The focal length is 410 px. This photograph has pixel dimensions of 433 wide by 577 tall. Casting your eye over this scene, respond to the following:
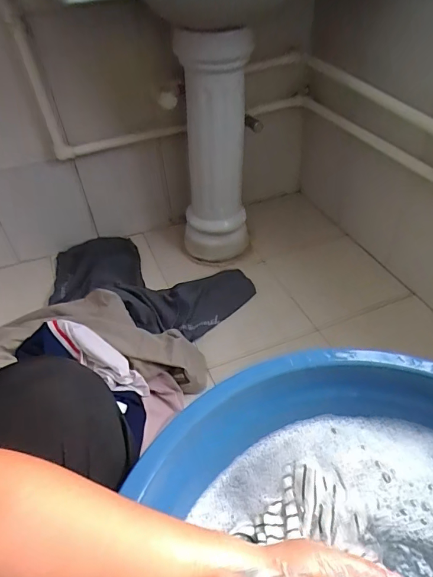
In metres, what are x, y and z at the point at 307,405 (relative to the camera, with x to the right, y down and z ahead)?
(0.106, 0.136, 0.476)

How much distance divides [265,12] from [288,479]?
2.843 ft

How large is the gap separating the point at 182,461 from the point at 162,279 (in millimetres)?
1094

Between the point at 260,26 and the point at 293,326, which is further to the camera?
the point at 293,326

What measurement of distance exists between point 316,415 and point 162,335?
1.762ft

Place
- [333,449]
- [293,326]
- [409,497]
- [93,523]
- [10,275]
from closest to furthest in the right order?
1. [93,523]
2. [409,497]
3. [333,449]
4. [293,326]
5. [10,275]

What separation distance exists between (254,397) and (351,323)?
70.6 cm

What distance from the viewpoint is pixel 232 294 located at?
1.107m

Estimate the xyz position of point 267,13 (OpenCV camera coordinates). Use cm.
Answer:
(10.4, -56.6, 84.1)

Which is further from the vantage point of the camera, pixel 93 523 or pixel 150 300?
pixel 150 300

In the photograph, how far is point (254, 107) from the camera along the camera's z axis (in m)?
1.282

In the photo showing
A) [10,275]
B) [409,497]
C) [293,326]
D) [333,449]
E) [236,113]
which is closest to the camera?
[409,497]

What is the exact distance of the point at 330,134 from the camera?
42.80 inches

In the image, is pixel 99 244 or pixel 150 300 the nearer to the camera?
pixel 150 300

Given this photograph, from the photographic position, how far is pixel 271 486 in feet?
1.423

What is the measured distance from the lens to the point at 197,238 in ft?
4.132

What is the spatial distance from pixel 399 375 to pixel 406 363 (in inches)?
0.60

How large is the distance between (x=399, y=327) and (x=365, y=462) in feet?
2.349

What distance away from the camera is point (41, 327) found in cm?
90.3

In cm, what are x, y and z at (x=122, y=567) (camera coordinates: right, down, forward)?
(-6.2, 18.3, 26.9)

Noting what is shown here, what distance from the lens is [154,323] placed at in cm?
105.2

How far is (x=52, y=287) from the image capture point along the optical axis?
122.0 cm

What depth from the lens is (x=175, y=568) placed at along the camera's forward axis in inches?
10.84
